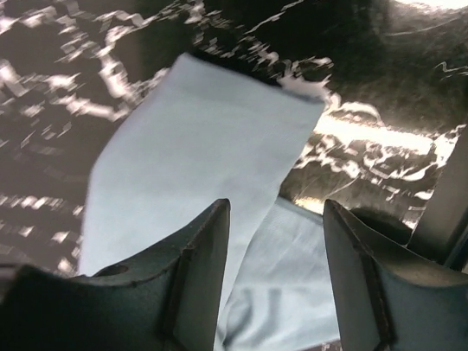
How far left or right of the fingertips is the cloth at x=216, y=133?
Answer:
left 3.8 centimeters
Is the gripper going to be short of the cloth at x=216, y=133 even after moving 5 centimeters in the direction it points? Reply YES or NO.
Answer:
YES
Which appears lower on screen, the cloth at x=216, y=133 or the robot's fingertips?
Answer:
the robot's fingertips
